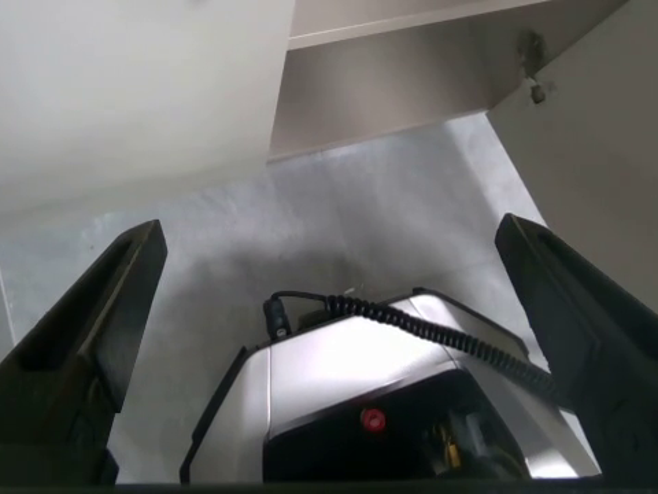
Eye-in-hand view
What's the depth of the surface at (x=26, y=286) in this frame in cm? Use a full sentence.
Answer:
From the viewpoint of this photo, the surface at (x=26, y=286) is 65.0 cm away.
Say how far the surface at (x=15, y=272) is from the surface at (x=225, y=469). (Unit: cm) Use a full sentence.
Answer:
The Euclidean distance from the surface at (x=15, y=272) to the surface at (x=225, y=469) measures 45.1 cm.
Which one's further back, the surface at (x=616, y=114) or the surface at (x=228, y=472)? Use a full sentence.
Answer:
Of the two, the surface at (x=616, y=114) and the surface at (x=228, y=472), the farther is the surface at (x=616, y=114).
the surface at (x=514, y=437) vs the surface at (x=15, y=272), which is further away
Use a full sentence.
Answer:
When the surface at (x=514, y=437) and the surface at (x=15, y=272) are compared by camera distance, the farther is the surface at (x=15, y=272).
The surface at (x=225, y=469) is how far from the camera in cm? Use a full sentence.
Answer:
The surface at (x=225, y=469) lies at roughly 47.9 cm from the camera.
